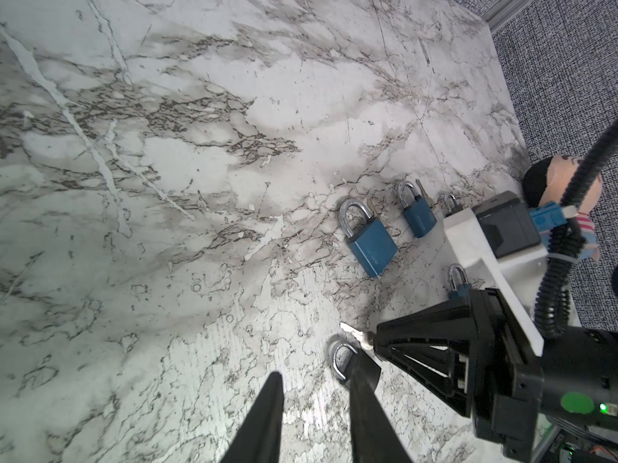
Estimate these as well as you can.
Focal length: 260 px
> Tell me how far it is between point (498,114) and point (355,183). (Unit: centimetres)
42.4 cm.
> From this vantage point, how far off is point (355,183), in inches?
10.8 in.
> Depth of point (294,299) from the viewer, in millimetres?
213 mm.
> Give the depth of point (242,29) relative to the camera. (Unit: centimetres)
24.8 cm.
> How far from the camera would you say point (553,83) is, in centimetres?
54.2 cm.
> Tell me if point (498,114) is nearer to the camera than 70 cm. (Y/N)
Y.
